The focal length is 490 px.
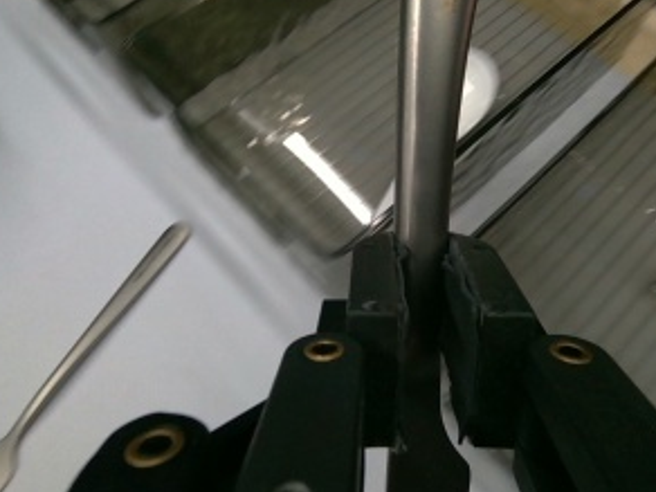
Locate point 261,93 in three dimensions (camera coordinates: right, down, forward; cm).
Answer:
(-4.2, -9.8, 31.4)

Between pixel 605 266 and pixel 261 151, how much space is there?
205 mm

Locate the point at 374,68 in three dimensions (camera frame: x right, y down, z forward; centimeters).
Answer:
(3.0, -11.6, 31.4)

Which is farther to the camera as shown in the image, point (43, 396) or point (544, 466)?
point (43, 396)

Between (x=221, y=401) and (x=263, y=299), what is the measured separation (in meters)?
0.053

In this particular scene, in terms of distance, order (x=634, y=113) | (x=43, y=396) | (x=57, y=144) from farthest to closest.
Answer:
(x=57, y=144) > (x=634, y=113) > (x=43, y=396)

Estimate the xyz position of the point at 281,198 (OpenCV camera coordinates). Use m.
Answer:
(-0.026, -0.027, 0.283)

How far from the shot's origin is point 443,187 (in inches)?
3.35

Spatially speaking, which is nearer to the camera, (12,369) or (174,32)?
(12,369)

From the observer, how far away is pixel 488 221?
0.869 ft

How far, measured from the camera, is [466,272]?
80 mm

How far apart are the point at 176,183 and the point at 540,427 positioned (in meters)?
0.266

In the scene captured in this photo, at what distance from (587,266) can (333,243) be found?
0.137 metres

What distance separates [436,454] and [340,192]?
20.4 cm

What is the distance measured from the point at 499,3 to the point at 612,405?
0.343m

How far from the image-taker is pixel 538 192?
0.269 metres

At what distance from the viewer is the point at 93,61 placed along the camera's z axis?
33.8 centimetres

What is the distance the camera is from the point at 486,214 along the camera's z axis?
266 mm

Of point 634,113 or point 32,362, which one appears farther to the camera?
point 634,113

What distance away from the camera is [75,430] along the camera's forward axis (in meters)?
0.246

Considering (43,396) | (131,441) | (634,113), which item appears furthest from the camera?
(634,113)

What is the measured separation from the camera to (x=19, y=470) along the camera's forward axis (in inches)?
9.52

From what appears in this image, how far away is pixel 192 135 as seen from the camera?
1.005ft
